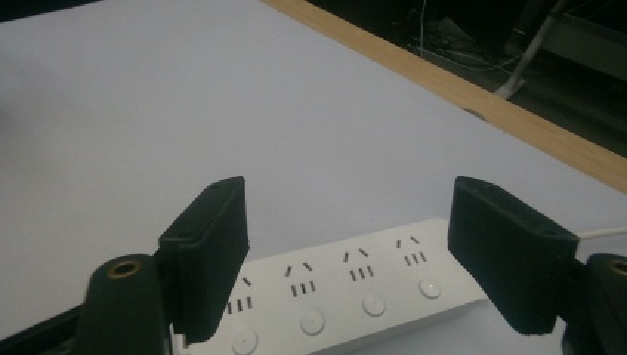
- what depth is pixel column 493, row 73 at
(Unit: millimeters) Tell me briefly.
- Close to 1674 millimetres.
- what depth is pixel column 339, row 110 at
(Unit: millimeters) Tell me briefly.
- Somewhere near 385 millimetres.
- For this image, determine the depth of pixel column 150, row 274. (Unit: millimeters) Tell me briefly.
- It's about 62 millimetres away.
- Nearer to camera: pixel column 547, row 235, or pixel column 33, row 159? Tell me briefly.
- pixel column 547, row 235
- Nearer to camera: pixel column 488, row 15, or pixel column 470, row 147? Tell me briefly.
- I'd say pixel column 470, row 147.
